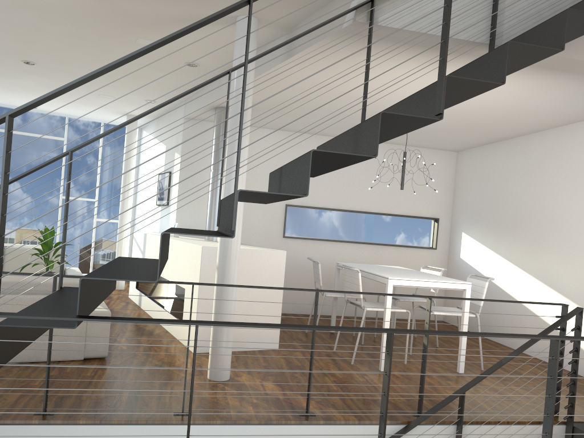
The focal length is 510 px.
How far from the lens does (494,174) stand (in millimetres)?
5711

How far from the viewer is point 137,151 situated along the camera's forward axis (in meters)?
7.95

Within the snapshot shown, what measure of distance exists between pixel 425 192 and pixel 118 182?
4.65 m

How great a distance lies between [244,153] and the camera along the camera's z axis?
334 centimetres

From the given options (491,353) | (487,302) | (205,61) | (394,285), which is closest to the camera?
(394,285)

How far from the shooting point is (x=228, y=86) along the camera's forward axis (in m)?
2.58

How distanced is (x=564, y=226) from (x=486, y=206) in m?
1.27

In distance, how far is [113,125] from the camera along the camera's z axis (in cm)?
782

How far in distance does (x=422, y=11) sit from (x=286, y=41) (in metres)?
0.82

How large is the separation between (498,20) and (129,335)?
3.67 meters

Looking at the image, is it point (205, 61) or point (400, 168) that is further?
point (400, 168)

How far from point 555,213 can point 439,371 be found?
1.95 m

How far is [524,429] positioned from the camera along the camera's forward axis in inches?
120

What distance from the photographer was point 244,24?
10.8 ft

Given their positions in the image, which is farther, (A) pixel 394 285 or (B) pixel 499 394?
(A) pixel 394 285

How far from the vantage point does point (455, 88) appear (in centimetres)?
203

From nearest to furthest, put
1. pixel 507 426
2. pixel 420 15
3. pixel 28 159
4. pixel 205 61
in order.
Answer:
pixel 420 15, pixel 507 426, pixel 205 61, pixel 28 159

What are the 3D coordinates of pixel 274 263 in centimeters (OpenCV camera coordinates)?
(-15, 26, 427)

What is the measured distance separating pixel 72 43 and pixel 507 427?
4263 mm

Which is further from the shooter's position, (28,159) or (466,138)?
(28,159)

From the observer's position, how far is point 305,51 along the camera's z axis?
329cm

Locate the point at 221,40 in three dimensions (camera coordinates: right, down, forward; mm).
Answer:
(-529, -1439, 3800)

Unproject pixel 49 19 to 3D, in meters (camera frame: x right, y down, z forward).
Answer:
(-1.75, -1.54, 3.65)
